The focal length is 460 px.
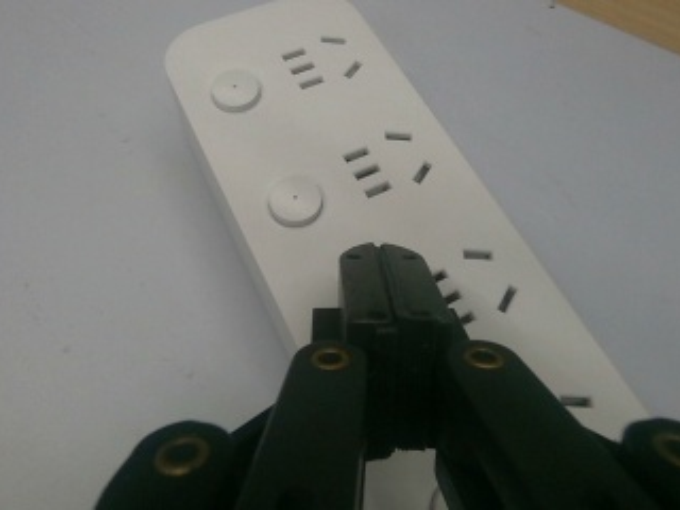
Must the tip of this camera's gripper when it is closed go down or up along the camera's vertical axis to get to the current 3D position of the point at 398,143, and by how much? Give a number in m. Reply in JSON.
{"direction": "up", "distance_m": 0.039}

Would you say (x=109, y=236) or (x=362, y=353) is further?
(x=109, y=236)

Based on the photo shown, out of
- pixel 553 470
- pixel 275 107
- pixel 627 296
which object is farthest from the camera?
pixel 627 296

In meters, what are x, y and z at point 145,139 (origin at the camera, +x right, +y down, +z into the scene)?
(-0.070, -0.042, 0.165)

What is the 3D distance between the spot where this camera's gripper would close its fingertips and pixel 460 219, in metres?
0.034

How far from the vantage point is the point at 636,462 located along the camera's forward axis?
0.176 ft

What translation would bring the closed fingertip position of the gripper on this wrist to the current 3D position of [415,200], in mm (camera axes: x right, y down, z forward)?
(15, -21, 14)

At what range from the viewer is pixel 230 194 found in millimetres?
123

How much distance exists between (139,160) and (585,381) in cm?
15.2

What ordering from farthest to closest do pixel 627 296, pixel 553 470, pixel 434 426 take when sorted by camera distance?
1. pixel 627 296
2. pixel 434 426
3. pixel 553 470

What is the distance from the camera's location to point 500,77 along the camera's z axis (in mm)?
190

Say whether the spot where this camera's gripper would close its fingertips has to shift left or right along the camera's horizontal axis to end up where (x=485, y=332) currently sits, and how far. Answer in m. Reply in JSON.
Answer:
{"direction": "right", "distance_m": 0.030}

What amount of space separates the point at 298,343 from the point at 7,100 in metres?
0.152

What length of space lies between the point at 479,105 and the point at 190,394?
148mm

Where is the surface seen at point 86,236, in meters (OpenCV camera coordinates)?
(-0.083, -0.006, 0.148)

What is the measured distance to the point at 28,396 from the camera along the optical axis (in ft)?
0.420

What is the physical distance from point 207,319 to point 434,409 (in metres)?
0.089

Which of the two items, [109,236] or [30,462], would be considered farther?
[109,236]

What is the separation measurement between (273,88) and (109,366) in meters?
0.096

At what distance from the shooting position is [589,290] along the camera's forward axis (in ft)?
0.511

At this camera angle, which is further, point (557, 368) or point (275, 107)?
point (275, 107)

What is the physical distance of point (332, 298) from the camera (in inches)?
4.44

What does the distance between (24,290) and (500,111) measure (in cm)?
17.9

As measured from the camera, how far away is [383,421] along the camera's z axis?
0.072 m

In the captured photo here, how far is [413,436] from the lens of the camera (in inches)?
2.86

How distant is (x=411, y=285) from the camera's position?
0.079 meters

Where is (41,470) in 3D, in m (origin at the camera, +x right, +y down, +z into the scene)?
(-0.080, 0.058, 0.121)
